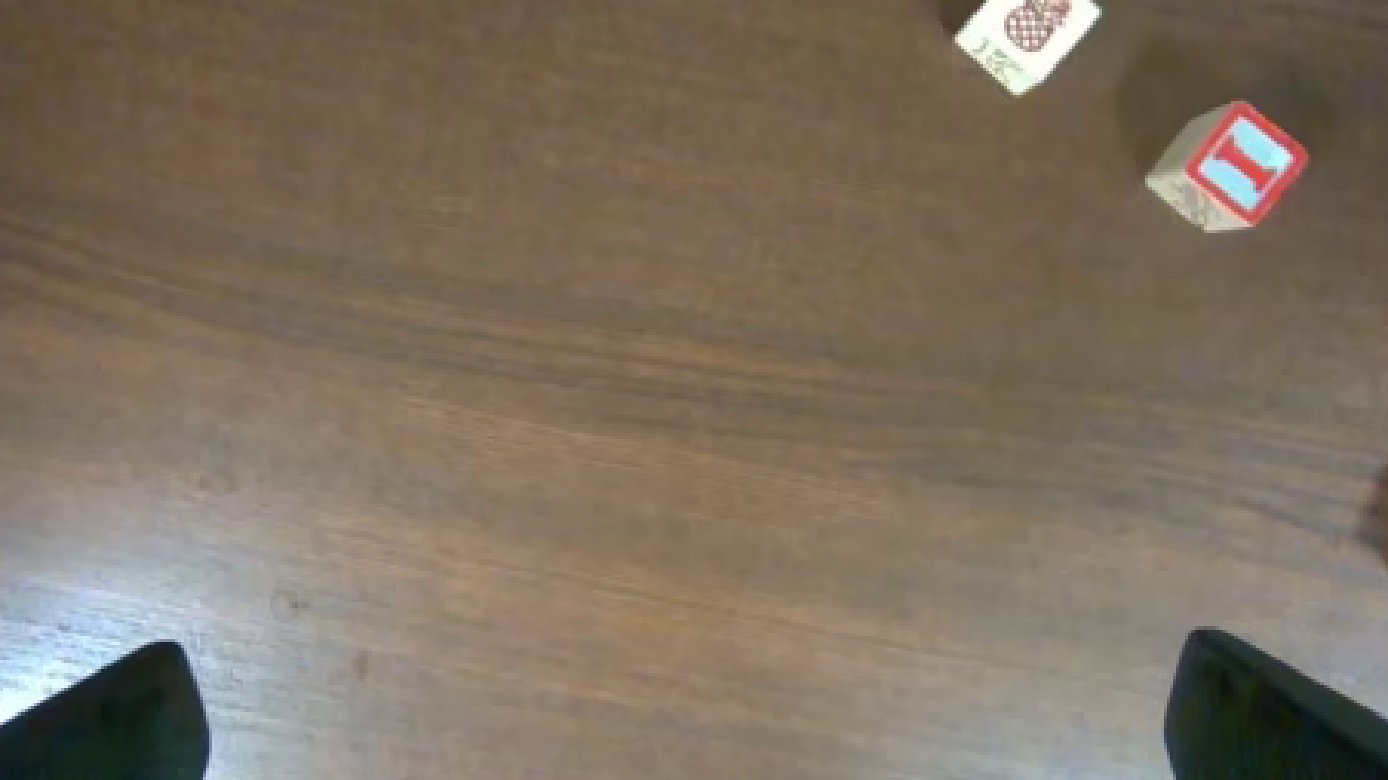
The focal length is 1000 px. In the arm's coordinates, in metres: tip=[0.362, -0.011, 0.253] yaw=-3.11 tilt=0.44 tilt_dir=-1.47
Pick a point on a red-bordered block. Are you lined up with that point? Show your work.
Red-bordered block: pixel (1248, 164)
Where the gripper would land: (714, 422)
Error right in the image ≈ 0.171 m
Error up in the image ≈ 0.088 m
Image right, in the arm's axes = (cos(yaw), sin(yaw)) = (cos(-3.11), sin(-3.11)) = (-1.000, -0.032)
Image up, in the arm's axes = (-sin(yaw), cos(yaw)) = (0.032, -1.000)
Move = error right * image right + error up * image up = 0.171 * (-1.000, -0.032) + 0.088 * (0.032, -1.000) = (-0.168, -0.093) m
New position = tip + move = (0.362, -0.011) + (-0.168, -0.093) = (0.194, -0.104) m
Distance to move = sqrt((-0.168)^2 + (-0.093)^2) = 0.192 m
Lined up (within 0.02 m)? 0.192 >= 0.02, so no
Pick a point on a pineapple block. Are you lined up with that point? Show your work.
Pineapple block: pixel (1036, 16)
Where the gripper would land: (714, 422)
Error right in the image ≈ 0.102 m
Error up in the image ≈ 0.135 m
Image right, in the arm's axes = (cos(yaw), sin(yaw)) = (cos(-3.11), sin(-3.11)) = (-1.000, -0.032)
Image up, in the arm's axes = (-sin(yaw), cos(yaw)) = (0.032, -1.000)
Move = error right * image right + error up * image up = 0.102 * (-1.000, -0.032) + 0.135 * (0.032, -1.000) = (-0.098, -0.138) m
New position = tip + move = (0.362, -0.011) + (-0.098, -0.138) = (0.264, -0.149) m
Distance to move = sqrt((-0.098)^2 + (-0.138)^2) = 0.169 m
Lined up (within 0.02 m)? 0.169 >= 0.02, so no
